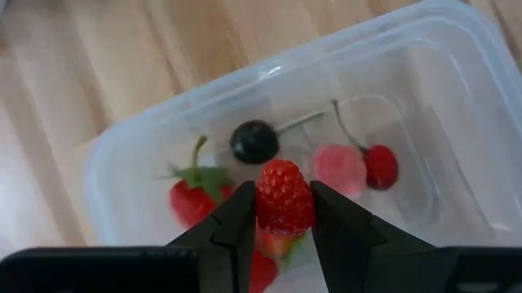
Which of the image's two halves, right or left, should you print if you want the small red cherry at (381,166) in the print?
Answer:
right
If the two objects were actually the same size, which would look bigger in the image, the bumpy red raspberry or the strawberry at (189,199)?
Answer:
the bumpy red raspberry
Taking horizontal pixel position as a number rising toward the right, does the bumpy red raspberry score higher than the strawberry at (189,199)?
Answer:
yes
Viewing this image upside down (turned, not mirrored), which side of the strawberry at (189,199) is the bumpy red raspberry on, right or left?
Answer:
left
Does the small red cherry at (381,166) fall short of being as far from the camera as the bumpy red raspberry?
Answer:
no
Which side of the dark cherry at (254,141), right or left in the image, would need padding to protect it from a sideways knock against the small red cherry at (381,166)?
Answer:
right
